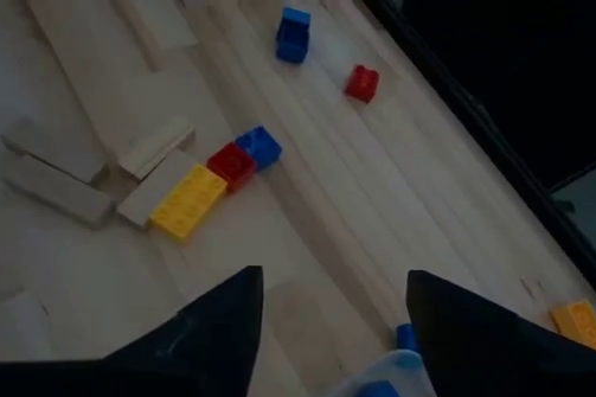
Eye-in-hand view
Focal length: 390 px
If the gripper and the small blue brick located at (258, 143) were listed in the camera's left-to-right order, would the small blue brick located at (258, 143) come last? no
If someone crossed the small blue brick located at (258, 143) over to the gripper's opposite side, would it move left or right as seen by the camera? right
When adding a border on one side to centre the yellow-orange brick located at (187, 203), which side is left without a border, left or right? right
